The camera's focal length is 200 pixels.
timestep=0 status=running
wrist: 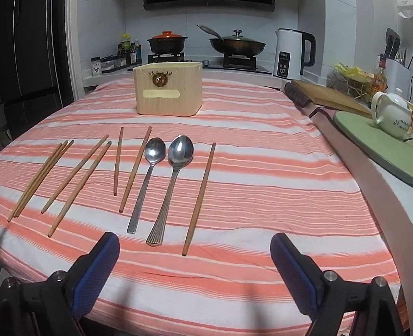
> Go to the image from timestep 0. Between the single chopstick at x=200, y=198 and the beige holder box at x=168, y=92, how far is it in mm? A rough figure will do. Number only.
291
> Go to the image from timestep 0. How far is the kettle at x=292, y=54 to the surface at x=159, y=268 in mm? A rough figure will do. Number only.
851
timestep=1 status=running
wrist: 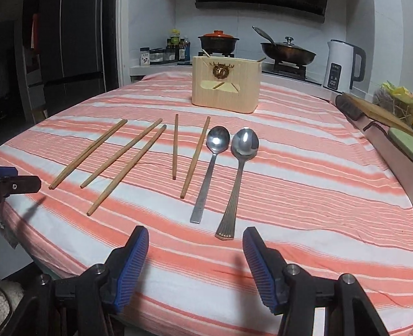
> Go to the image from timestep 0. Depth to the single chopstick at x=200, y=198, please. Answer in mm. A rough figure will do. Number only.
231
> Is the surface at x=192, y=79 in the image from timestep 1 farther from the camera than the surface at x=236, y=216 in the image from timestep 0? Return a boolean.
true
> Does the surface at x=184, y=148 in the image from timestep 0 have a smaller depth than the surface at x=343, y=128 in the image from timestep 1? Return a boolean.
true
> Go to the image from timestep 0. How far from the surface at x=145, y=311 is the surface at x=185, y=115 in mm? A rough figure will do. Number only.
404
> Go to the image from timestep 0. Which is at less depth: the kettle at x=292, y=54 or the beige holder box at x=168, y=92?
beige holder box
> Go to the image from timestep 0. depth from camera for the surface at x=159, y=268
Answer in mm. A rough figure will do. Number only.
151
